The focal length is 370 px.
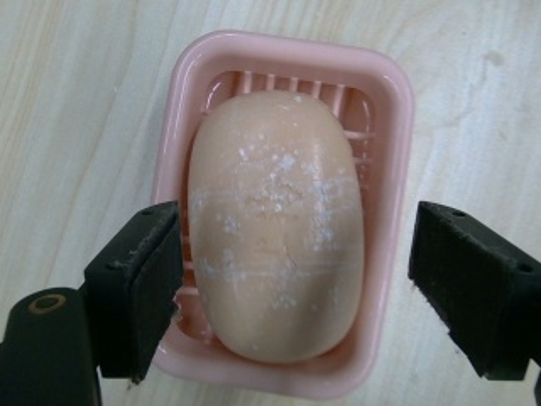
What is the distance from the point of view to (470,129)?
0.517ft

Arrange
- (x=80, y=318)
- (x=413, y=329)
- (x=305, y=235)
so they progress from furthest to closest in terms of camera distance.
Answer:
(x=413, y=329), (x=305, y=235), (x=80, y=318)

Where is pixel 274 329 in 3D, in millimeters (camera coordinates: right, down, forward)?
(1, 39, 115)

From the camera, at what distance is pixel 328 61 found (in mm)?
129

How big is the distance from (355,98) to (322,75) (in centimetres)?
1.7

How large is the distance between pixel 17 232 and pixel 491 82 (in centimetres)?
21.7

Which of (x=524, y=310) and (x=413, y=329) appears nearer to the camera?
(x=524, y=310)

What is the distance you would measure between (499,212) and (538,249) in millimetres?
23

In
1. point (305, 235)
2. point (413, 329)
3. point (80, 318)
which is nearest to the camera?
point (80, 318)

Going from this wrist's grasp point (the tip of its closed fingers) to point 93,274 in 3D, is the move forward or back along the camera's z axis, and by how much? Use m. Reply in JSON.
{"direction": "back", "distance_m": 0.047}

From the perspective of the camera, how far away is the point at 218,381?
0.125 m

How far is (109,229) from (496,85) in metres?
0.178

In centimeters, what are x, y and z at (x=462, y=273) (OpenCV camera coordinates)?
(4.2, 1.5, 8.0)

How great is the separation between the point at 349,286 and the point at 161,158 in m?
0.077

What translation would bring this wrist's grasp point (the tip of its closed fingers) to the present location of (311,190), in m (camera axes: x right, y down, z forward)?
(0.005, -0.011, 0.000)

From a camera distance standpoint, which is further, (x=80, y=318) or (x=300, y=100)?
(x=300, y=100)

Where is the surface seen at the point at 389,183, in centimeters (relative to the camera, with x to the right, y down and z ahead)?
(4.1, -0.7, 12.5)

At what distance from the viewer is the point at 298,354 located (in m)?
0.120

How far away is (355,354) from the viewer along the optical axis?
124 millimetres

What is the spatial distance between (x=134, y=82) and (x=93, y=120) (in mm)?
25

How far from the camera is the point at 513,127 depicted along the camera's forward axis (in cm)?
15.7

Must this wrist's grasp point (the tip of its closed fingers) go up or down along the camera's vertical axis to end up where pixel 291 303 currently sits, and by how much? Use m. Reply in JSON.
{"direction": "down", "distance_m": 0.023}

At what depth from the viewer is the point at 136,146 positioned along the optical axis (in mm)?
159

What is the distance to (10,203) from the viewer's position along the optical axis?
16.0cm

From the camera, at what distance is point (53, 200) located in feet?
0.523

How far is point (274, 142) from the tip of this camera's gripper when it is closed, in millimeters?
27

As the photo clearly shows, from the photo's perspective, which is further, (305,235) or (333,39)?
(333,39)
